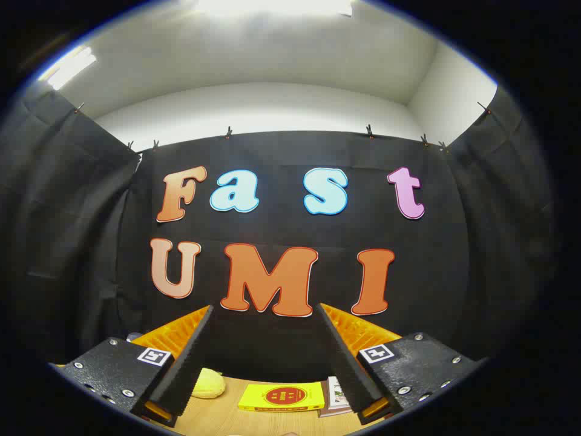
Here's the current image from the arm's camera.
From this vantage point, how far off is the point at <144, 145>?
119.1 centimetres
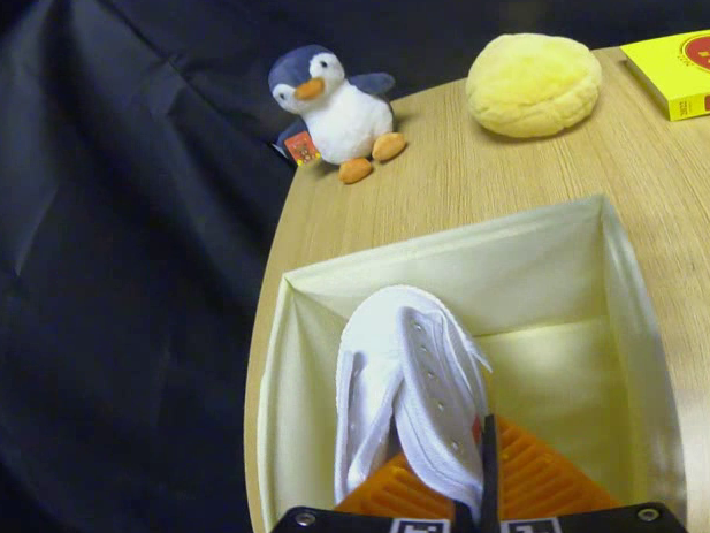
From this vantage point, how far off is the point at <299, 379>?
22.7 centimetres
